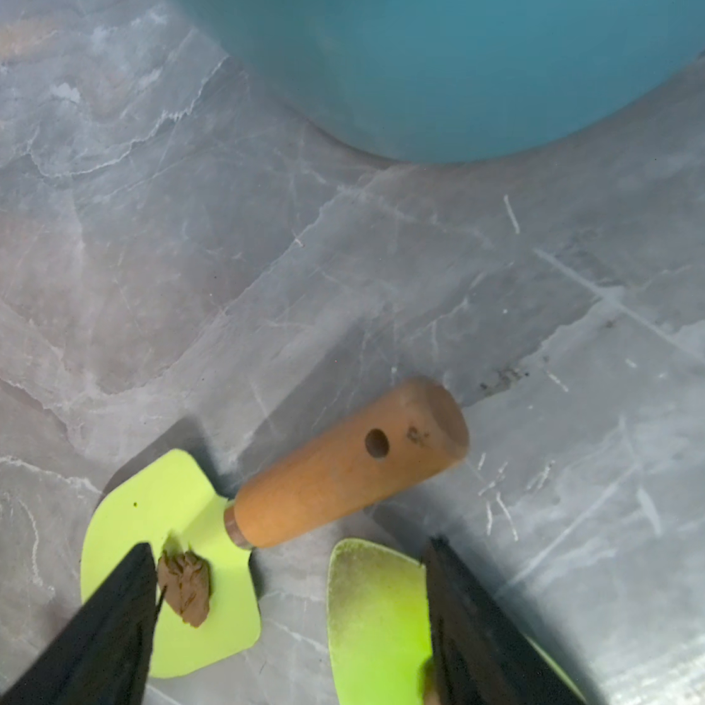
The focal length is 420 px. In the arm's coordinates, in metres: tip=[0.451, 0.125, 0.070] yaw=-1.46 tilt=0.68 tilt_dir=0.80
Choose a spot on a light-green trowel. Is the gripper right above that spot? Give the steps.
Light-green trowel: pixel (172, 511)
Going straight down, the gripper lands at: (339, 520)
Error right in the picture: about -0.080 m
Error up in the picture: about -0.018 m (measured in the arm's xy plane; from this camera angle, the point appears above the landing spot)
Picture right, in the arm's axes = (cos(yaw), sin(yaw)) = (cos(-1.46), sin(-1.46)) = (0.111, -0.994)
Picture up, in the arm's axes = (-sin(yaw), cos(yaw)) = (0.994, 0.111)
Move = error right * picture right + error up * picture up = -0.080 * (0.111, -0.994) + (-0.018) * (0.994, 0.111) = (-0.027, 0.078) m
Goal = tip + move = (0.451, 0.125) + (-0.027, 0.078) = (0.424, 0.203) m
Length of the move = sqrt((-0.027)^2 + 0.078^2) = 0.083 m
Lined up (within 0.02 m)? 0.083 >= 0.02, so no
